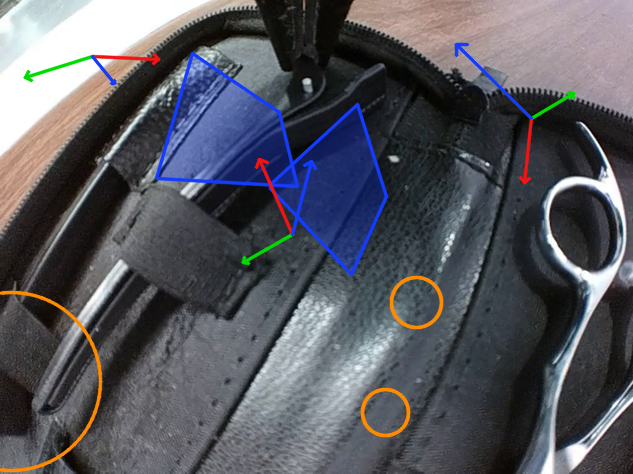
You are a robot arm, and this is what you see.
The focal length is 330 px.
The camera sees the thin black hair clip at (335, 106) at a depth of 8.3 centimeters.
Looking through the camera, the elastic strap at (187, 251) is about 6.5 centimeters away.
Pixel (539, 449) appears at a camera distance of 4.1 centimeters.
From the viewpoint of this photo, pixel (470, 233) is 6.8 centimeters away.
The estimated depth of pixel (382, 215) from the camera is 7.4 centimeters.
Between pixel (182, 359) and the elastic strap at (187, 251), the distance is 2.4 centimeters.
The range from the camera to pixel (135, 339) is 6.9 centimeters.
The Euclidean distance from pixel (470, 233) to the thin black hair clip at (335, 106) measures 4.6 centimeters.
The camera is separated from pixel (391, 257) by 6.9 centimeters.
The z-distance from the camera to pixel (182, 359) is 6.6 centimeters.
